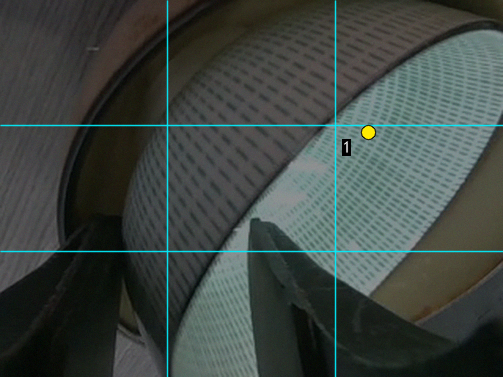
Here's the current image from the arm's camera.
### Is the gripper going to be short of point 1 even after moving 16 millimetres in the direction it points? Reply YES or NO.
YES

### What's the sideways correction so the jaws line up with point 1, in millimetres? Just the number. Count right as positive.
+54

